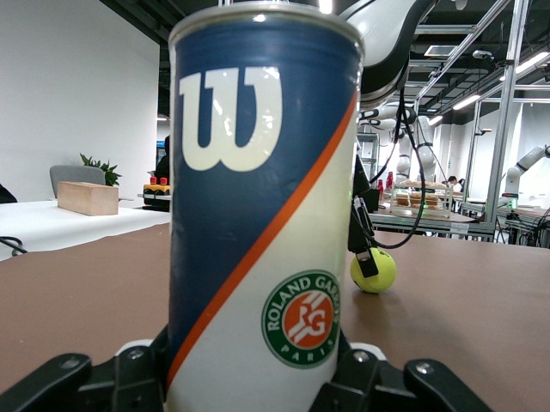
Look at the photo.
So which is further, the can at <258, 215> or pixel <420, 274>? pixel <420, 274>
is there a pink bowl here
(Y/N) N
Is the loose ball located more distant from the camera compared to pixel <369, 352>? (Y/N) Y
